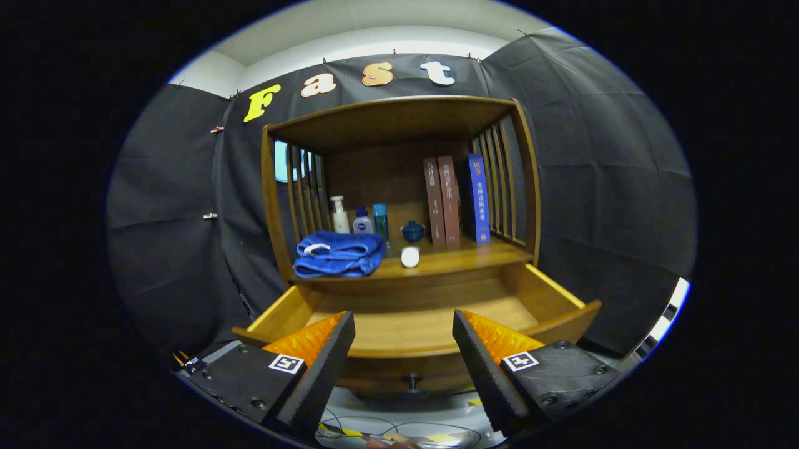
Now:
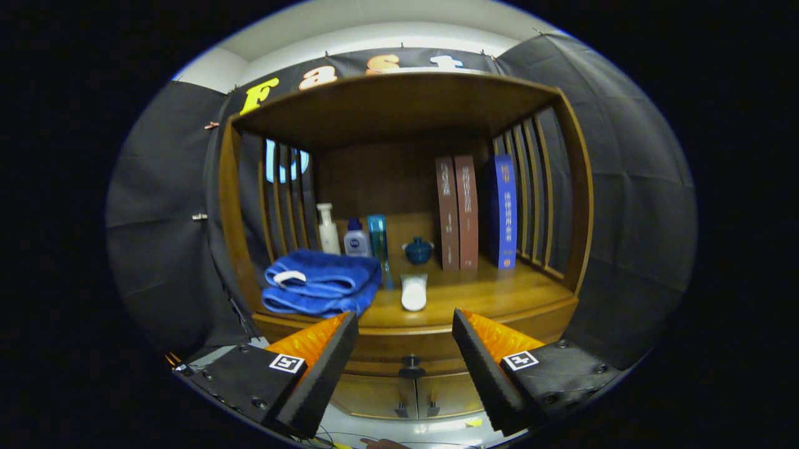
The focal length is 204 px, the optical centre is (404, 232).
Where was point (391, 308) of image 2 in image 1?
[393, 267]
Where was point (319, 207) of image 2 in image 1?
[333, 199]
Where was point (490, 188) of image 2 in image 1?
[467, 179]
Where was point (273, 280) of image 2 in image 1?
[304, 252]
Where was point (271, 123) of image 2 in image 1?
[295, 132]
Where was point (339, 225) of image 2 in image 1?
[349, 213]
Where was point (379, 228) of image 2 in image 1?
[382, 213]
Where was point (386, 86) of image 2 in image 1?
[382, 108]
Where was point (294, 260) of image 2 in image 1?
[318, 238]
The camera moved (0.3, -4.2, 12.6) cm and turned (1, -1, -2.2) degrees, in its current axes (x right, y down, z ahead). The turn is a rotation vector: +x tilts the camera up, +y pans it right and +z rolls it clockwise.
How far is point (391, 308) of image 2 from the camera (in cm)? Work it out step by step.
Match in image 1: (393, 267)
Lens distortion: too large to triangulate
Depth by eye ≈ 29.3 cm
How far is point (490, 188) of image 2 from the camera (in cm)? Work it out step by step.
Match in image 1: (467, 179)
Lens distortion: too large to triangulate
Depth by eye ≈ 41.3 cm
